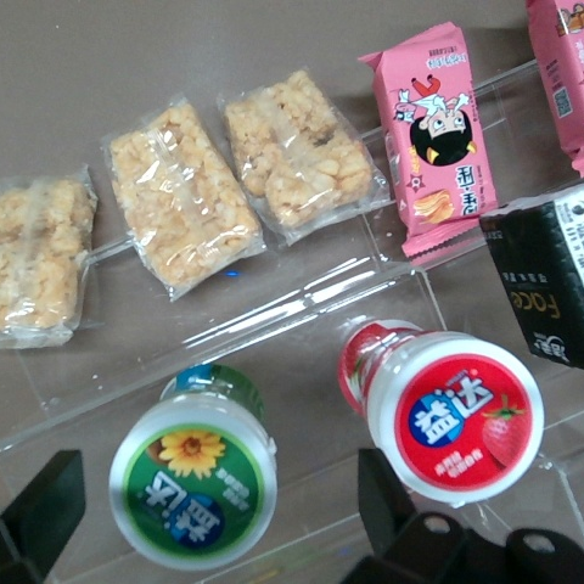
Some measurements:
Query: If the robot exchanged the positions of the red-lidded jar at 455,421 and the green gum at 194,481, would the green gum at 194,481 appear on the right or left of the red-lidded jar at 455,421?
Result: right
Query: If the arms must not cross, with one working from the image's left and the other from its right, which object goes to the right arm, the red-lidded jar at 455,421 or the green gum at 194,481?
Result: the red-lidded jar
